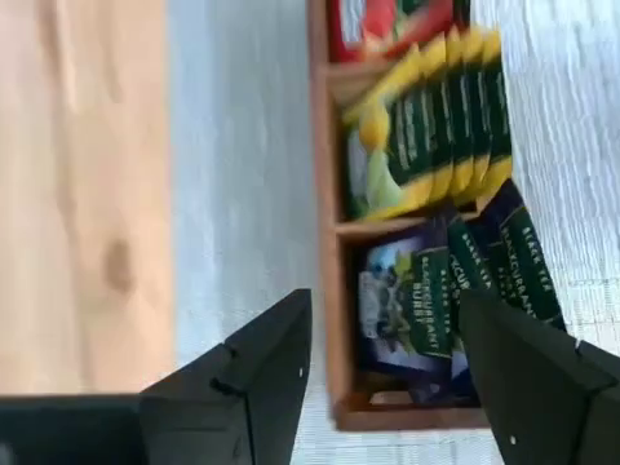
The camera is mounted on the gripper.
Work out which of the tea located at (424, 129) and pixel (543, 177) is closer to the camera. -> The tea located at (424, 129).
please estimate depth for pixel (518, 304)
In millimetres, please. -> Roughly 127 millimetres.
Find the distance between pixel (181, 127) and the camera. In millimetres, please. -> Roughly 263 millimetres.
